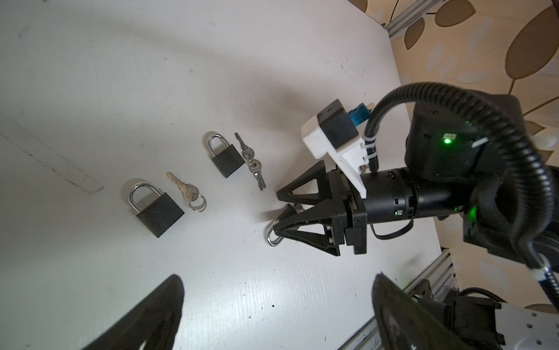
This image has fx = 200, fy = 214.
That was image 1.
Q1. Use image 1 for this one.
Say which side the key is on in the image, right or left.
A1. left

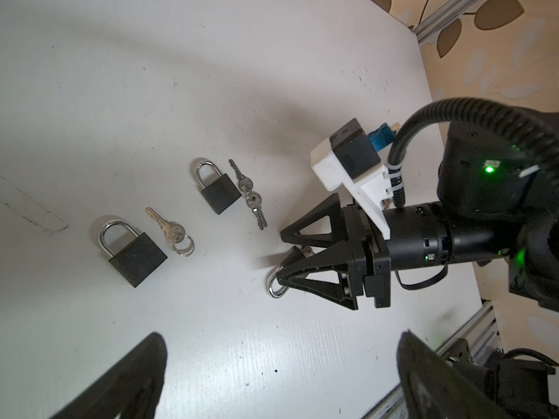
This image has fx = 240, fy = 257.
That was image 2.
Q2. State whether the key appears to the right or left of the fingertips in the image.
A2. left

